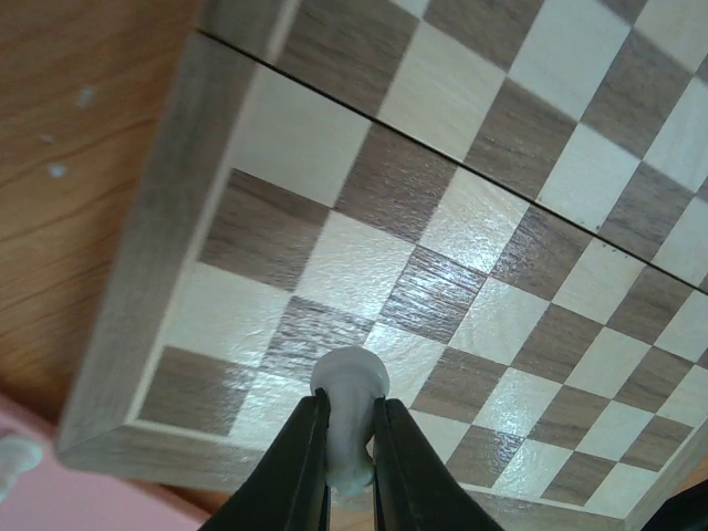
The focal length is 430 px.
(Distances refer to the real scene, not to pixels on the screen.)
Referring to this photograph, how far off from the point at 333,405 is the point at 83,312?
107mm

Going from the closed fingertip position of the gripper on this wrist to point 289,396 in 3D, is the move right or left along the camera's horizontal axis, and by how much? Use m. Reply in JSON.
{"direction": "left", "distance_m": 0.022}

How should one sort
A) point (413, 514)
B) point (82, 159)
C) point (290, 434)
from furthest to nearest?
point (82, 159) → point (290, 434) → point (413, 514)

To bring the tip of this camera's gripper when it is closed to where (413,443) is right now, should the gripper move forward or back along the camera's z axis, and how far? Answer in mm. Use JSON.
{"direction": "back", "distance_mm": 26}

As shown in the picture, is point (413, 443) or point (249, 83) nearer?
point (413, 443)

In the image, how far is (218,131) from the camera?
114 millimetres

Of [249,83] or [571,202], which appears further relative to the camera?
[571,202]

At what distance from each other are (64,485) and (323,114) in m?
0.174

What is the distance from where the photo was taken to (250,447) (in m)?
0.157

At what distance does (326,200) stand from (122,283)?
64mm

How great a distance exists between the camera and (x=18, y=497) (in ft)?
0.550

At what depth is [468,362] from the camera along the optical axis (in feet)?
0.538

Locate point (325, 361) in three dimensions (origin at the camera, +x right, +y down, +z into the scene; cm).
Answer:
(-0.6, 2.2, 10.3)

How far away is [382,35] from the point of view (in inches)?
4.52

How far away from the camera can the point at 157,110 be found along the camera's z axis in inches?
5.21

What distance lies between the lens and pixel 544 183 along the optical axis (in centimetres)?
14.2

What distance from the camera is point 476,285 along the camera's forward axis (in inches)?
5.96

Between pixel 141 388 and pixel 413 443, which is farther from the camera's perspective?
pixel 141 388

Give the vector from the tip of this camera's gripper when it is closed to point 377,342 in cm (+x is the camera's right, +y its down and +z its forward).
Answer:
(0.9, -0.8, 5.6)

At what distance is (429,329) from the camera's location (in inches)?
6.07

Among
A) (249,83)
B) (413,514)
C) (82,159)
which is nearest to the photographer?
(413,514)

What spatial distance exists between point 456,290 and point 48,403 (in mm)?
155

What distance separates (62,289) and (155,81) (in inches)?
3.00

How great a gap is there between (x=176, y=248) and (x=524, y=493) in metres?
0.191

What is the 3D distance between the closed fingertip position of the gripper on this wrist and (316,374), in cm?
1.5

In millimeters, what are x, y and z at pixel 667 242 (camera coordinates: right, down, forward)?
(121, -9, 163)

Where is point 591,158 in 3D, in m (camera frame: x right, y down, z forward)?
(0.080, -0.036, 0.142)
